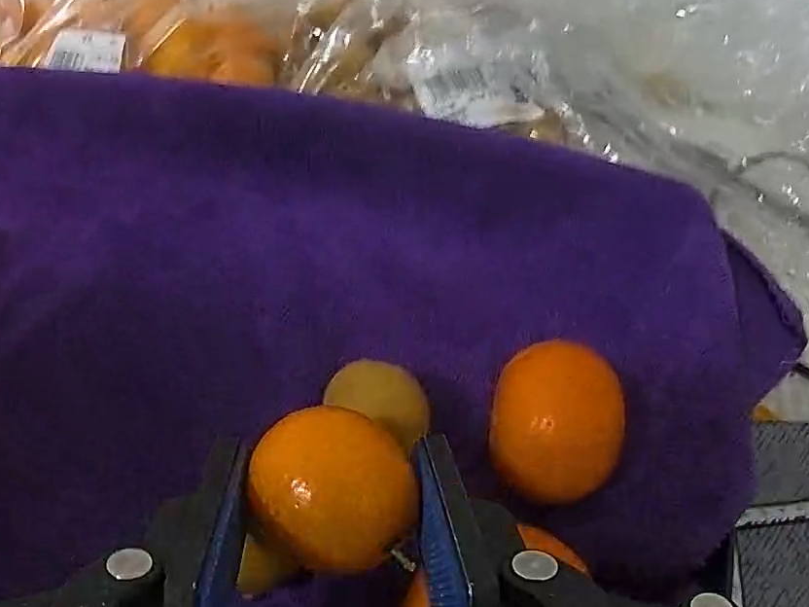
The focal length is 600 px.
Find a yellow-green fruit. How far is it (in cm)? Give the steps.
Pixel: (381, 392)
Endpoints: (339, 371), (430, 426)
Span in pixels = sqrt((430 - 339)^2 + (426 - 371)^2) = 106 px
Actual span: about 2.6 cm
Depth = focal length * actual span / span in pixels = 600 * 2.6 / 106 = 14.7 cm
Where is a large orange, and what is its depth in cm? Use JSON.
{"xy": [333, 489], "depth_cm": 10.0}
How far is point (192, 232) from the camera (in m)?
0.208
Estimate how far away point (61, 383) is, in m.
0.167
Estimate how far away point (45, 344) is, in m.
0.176
